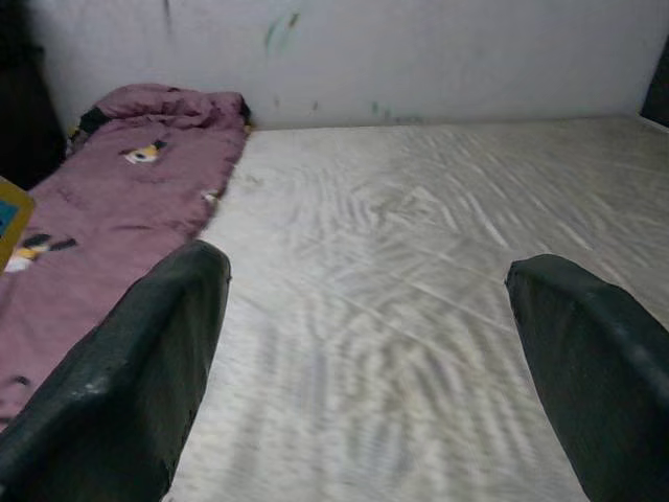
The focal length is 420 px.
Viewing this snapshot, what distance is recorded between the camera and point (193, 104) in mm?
1211

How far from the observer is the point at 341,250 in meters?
0.767

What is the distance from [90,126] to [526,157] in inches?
47.60

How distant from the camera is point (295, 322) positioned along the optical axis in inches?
24.30

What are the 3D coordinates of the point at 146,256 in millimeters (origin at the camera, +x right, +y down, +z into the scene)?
(-316, 14, 725)

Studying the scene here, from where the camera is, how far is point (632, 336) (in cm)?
6.6

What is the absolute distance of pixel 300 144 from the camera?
1206 millimetres

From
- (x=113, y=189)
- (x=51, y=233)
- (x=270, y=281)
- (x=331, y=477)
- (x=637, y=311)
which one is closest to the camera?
(x=637, y=311)

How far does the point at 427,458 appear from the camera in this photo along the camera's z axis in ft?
1.455

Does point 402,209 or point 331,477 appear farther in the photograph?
point 402,209

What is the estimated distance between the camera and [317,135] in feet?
4.133

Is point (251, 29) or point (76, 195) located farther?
point (251, 29)

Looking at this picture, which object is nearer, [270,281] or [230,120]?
[270,281]

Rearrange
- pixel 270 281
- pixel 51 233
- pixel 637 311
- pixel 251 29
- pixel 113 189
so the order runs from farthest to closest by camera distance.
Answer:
pixel 251 29 > pixel 113 189 > pixel 51 233 > pixel 270 281 > pixel 637 311

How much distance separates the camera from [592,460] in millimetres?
74

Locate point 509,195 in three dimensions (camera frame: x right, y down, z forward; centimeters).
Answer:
(38.0, -11.5, 92.4)

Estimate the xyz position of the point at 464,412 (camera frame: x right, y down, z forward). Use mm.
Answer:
(149, 186, 486)

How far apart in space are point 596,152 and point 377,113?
0.611 metres

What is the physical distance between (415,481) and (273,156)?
89.1cm

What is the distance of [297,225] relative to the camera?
0.841 meters

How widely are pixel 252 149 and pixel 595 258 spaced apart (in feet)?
2.832

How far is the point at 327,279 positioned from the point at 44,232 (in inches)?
21.70

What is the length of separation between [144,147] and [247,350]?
76.8cm
